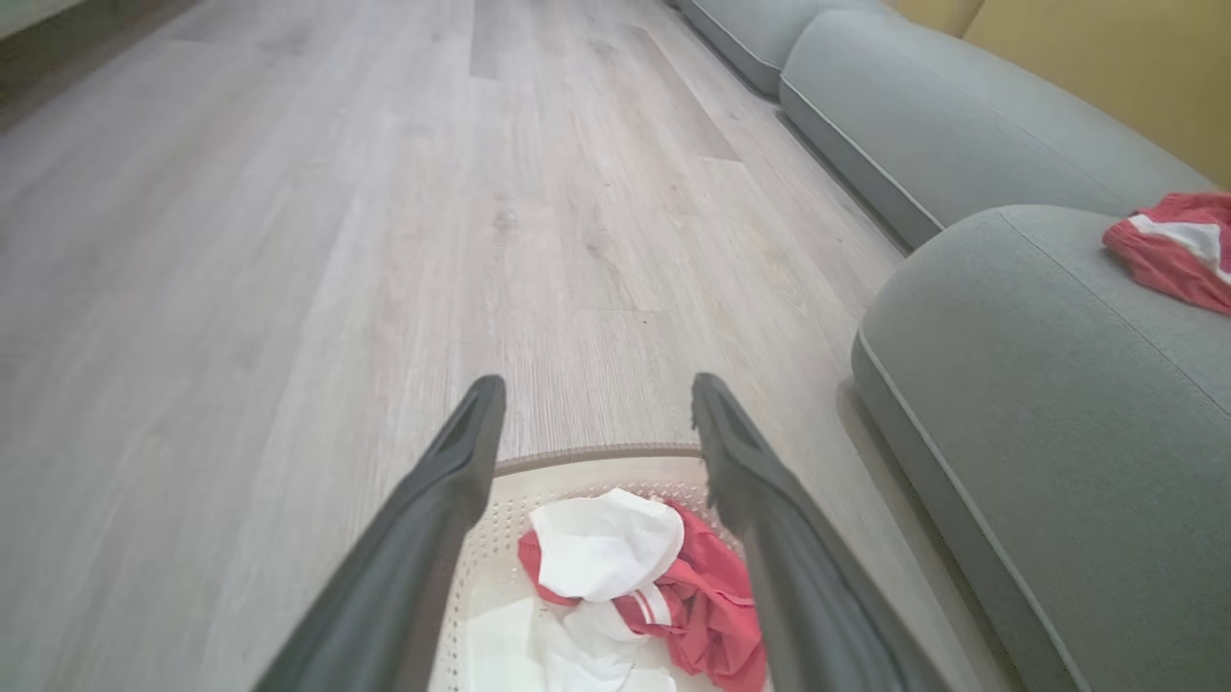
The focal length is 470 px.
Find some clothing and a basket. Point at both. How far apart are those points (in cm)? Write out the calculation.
Clothing: pixel (635, 585), depth ≈ 40.5 cm
Basket: pixel (586, 458), depth ≈ 41.5 cm
Gap in the image plane ≈ 11.7 cm
Depth gap = 41.5 - 40.5 = 1.0 cm
Total distance = √(gap in the image plane² + depth gap²) = √(11.7² + 1.0²) = 11.7 cm
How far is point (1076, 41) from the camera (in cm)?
124.5
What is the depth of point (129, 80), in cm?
98.0
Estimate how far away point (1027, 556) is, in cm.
43.9
